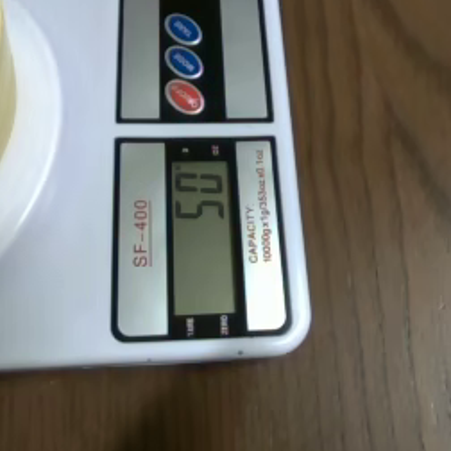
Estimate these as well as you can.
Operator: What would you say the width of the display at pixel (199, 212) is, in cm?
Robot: Maybe 1.9 cm.
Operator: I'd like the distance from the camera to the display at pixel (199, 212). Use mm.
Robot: I'd estimate 195 mm.
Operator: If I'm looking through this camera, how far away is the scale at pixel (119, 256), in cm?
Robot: That's 18.6 cm.
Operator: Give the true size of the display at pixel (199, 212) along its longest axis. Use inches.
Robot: It comes to about 2.0 in.
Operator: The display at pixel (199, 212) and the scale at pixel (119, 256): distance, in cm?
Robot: 3.0 cm
